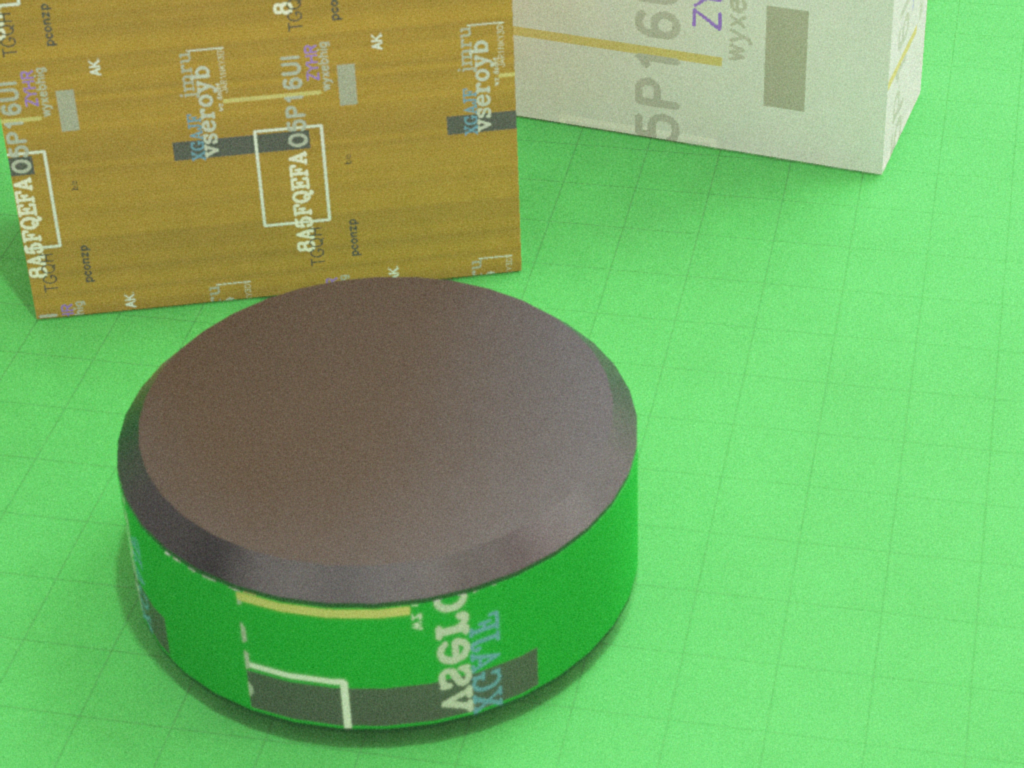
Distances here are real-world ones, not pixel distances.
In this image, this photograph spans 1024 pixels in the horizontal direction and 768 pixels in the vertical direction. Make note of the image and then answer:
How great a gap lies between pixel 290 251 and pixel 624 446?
4.46 inches

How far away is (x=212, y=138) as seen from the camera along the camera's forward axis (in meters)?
0.458

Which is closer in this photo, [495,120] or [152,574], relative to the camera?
[152,574]

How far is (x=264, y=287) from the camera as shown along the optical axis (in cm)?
47.9

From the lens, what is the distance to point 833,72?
0.500m

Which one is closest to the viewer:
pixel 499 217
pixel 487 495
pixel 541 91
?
pixel 487 495

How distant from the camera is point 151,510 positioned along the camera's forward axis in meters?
0.377

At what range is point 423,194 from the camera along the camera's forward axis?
47.1 centimetres

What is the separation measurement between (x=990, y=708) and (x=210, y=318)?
176mm

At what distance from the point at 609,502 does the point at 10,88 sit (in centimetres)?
14.7

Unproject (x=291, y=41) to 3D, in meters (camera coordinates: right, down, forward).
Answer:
(-0.041, -0.063, 0.448)

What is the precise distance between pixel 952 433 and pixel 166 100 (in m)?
0.158

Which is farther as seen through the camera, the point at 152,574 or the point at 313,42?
the point at 313,42

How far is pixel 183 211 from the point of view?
466 mm

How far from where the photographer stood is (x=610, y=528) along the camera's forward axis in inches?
15.00

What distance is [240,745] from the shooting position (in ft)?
1.252

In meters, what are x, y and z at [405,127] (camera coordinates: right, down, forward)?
(-0.020, -0.049, 0.462)

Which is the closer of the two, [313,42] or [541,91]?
[313,42]

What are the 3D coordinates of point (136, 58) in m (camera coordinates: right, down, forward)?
(-0.069, -0.060, 0.446)

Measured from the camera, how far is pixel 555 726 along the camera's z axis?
383mm

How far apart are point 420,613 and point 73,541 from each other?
0.087 m

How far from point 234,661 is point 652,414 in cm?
10.6

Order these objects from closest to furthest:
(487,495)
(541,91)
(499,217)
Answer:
(487,495), (499,217), (541,91)
